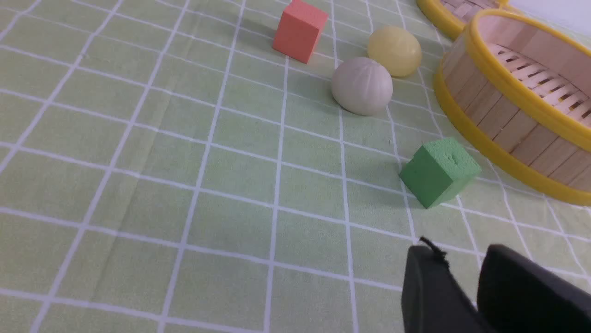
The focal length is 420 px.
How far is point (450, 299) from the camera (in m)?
0.085
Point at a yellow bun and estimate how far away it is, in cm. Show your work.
Position in the image: (393, 45)
Endpoints: (374, 32), (417, 67)
Apparent span = √((417 − 374)² + (67 − 32)²) = 55 px
Actual span ≈ 5.4 cm
Distance from the camera = focal length × actual span ÷ apparent span = 420 × 5.4 ÷ 55 = 41.2 cm
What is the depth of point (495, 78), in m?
0.349
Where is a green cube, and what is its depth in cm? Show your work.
Position in the image: (442, 168)
Endpoints: (413, 193), (463, 148)
Apparent span = √((463 − 413)² + (193 − 148)²) = 67 px
Actual span ≈ 4.8 cm
Distance from the camera = focal length × actual span ÷ apparent span = 420 × 4.8 ÷ 67 = 30.1 cm
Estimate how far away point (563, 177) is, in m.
0.350
